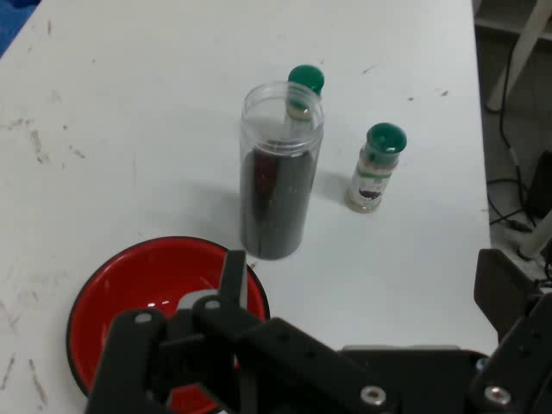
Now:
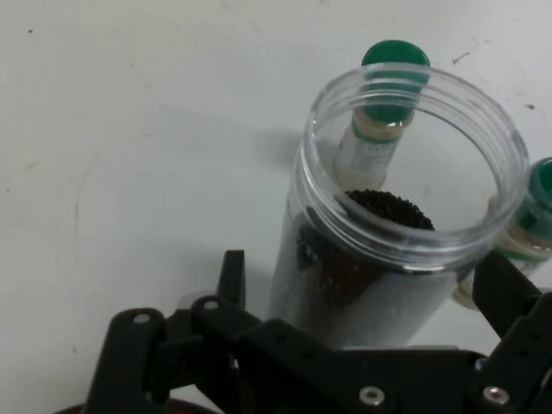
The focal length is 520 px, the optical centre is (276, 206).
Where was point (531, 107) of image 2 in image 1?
[411, 99]
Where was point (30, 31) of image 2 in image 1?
[95, 61]
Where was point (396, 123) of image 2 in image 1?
[311, 110]
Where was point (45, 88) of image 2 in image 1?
[109, 97]
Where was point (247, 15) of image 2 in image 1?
[232, 46]
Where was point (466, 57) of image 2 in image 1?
[372, 69]
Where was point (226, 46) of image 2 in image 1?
[219, 67]
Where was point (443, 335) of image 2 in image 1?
[342, 226]
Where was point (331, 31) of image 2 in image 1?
[286, 55]
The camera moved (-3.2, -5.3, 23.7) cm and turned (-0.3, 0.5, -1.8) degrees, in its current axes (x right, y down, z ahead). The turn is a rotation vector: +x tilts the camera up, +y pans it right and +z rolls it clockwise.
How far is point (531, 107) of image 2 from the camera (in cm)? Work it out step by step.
In image 1: (411, 99)
Lens distortion: small
Without the rotation = (411, 99) rotated by (0.3, -0.5, 1.8) degrees = (410, 101)
Parallax in x = 410 - 531 = -121 px
Pixels from centre = 410 - 276 = 134 px
Depth = (focal length * move right - pixels from centre * move ahead) / parallax = (520 * (-3.2) - 134 * 23.7) / (-121) = (-1664 - 3175.8) / (-121) = -4839.8 / (-121) = 40.0 cm
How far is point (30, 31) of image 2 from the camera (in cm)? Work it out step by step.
In image 1: (95, 61)
Lens distortion: small
Without the rotation = (95, 61) rotated by (0.3, -0.5, 1.8) degrees = (94, 52)
Parallax in x = 94 - 30 = 64 px
Pixels from centre = 94 - 276 = -182 px
Depth = (focal length * move right - pixels from centre * move ahead) / parallax = (520 * (-3.2) - (-182) * 23.7) / 64 = (-1664 - (-4313.4)) / 64 = 2649.4 / 64 = 41.4 cm
